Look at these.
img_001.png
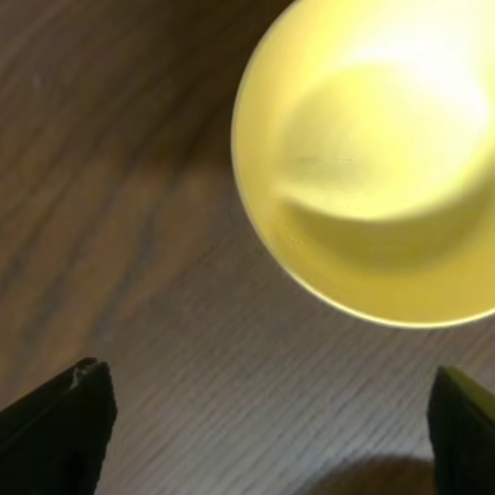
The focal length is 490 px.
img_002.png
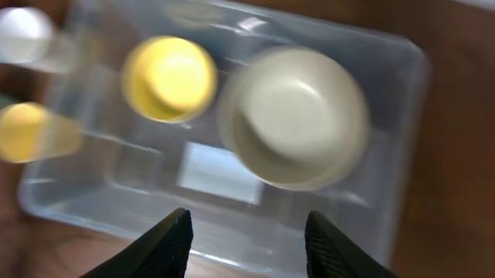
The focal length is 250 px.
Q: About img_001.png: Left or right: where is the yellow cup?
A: Right.
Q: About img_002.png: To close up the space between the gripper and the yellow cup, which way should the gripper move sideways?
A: Left.
